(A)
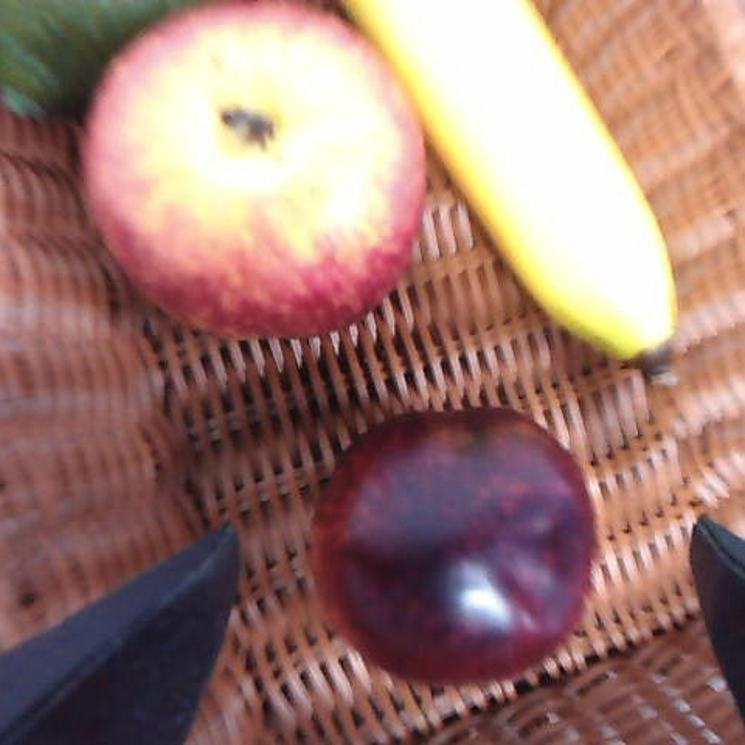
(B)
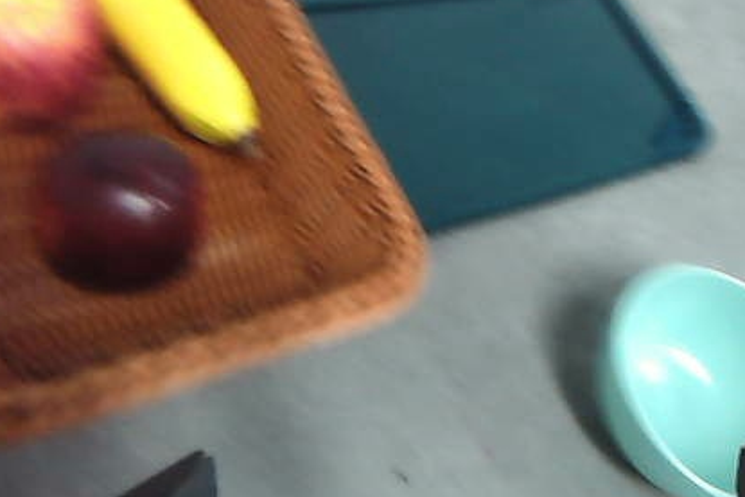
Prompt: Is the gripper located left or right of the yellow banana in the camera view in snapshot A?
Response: left

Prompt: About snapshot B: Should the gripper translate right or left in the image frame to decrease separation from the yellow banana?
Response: left

